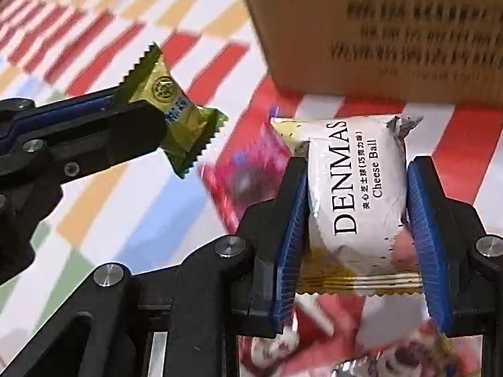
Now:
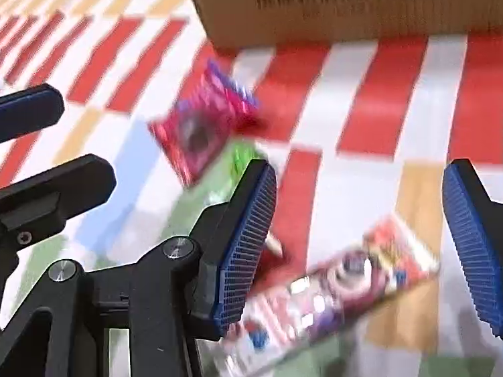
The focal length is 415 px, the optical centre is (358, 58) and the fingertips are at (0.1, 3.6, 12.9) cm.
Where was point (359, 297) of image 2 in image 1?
out of view
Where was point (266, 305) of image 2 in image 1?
out of view
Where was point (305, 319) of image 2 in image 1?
out of view
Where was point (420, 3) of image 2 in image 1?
out of view
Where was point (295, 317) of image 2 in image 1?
out of view
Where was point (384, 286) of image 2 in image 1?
out of view
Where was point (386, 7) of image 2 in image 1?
[471, 76]
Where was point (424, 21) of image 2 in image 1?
out of view
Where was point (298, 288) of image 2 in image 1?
[344, 369]
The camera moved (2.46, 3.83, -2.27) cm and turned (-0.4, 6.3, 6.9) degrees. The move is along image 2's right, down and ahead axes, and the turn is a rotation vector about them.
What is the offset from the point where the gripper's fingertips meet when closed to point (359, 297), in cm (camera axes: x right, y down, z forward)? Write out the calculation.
In image 1: out of view, so can't triangulate
Estimated depth ≈ 17.9 cm
Right of the camera ≈ 0.0 cm
Down from the camera ≈ 11.8 cm
From the fingertips = (right, down, depth) − fingertips = (0.0, 11.8, 17.9) − (0.1, 3.6, 12.9) = (-0.1, 8.2, 5.0) cm
Would closing now pinch that exact spot? no
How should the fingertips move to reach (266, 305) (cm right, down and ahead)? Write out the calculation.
In image 1: out of view, so can't triangulate
Estimated depth ≈ 17.9 cm
Right of the camera ≈ -4.7 cm
Down from the camera ≈ 12.5 cm
From the fingertips = (right, down, depth) − fingertips = (-4.7, 12.5, 17.9) − (0.1, 3.6, 12.9) = (-4.8, 8.9, 5.0) cm
Would closing now pinch that exact spot? no
